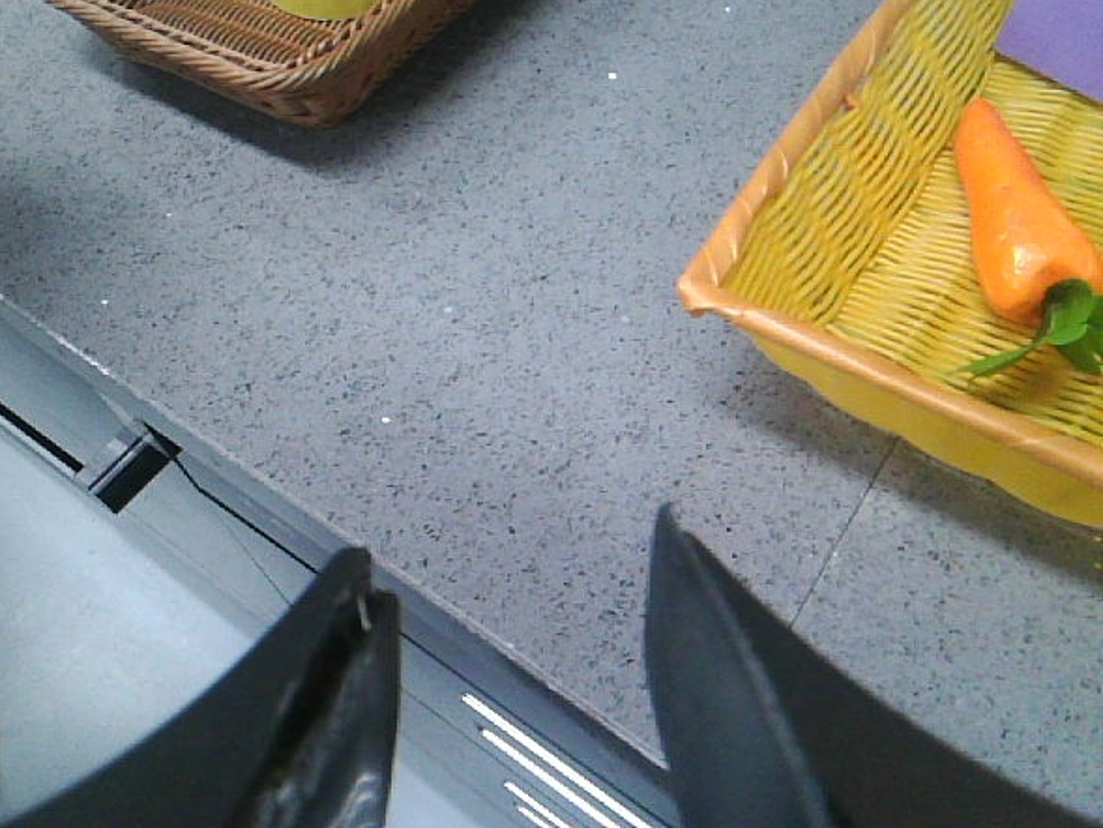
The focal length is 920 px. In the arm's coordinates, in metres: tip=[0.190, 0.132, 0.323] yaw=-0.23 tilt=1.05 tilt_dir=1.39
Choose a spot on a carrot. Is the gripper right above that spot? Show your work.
Carrot: pixel (1025, 208)
Where the gripper would land: below the picture
Error right in the picture ≈ 0.182 m
Error up in the picture ≈ 0.216 m
Picture right, in the arm's axes = (cos(yaw), sin(yaw)) = (cos(-0.23), sin(-0.23)) = (0.974, -0.228)
Picture up, in the arm's axes = (-sin(yaw), cos(yaw)) = (0.228, 0.974)
Move = error right × picture right + error up × picture up = 0.182 × (0.974, -0.228) + 0.216 × (0.228, 0.974) = (0.227, 0.169) m
Goal = tip + move = (0.190, 0.132) + (0.227, 0.169) = (0.417, 0.301) m
Length of the move = √(0.227² + 0.169²) = 0.283 m
Lined up (within 0.02 m)? 0.283 ≥ 0.02, so no
